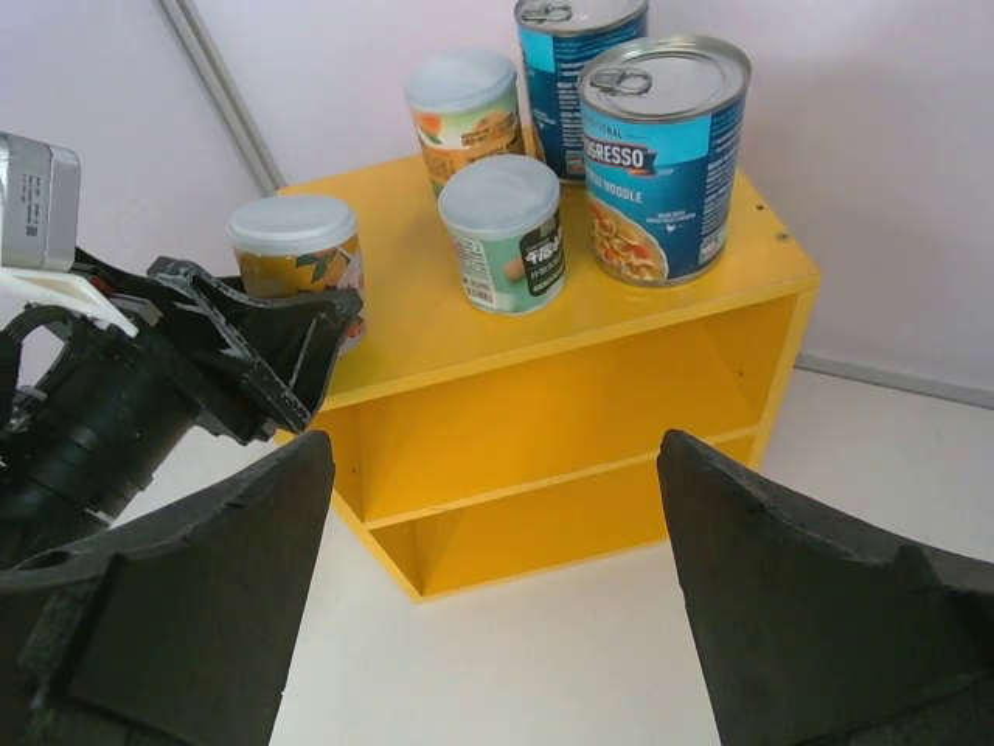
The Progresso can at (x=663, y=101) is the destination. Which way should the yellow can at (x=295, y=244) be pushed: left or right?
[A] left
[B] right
[B]
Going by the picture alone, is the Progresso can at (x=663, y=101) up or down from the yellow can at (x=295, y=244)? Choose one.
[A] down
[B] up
[B]
